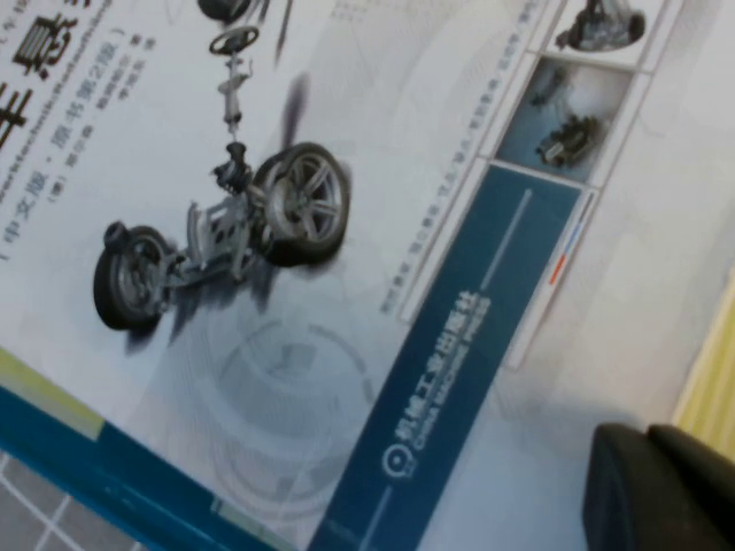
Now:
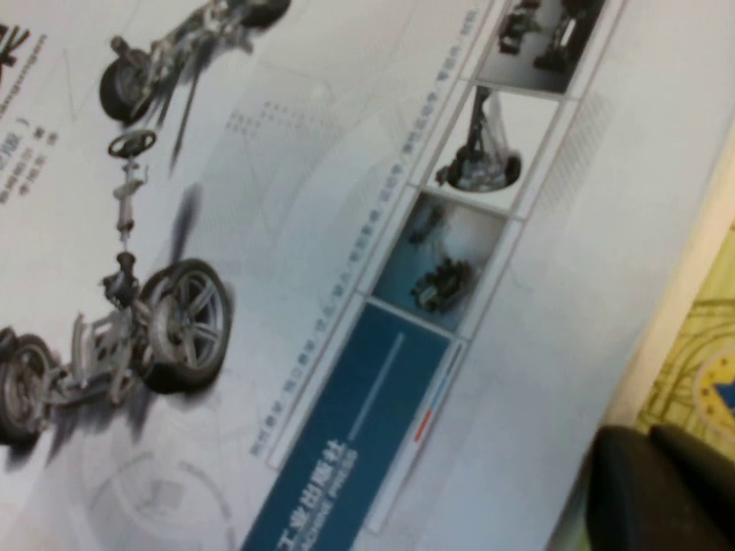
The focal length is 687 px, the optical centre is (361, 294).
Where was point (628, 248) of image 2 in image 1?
out of view
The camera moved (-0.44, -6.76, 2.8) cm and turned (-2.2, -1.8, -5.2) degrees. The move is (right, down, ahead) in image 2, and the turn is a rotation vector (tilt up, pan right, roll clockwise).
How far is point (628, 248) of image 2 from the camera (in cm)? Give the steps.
Match in image 1: out of view, so can't triangulate
Depth by eye ≈ 11.7 cm
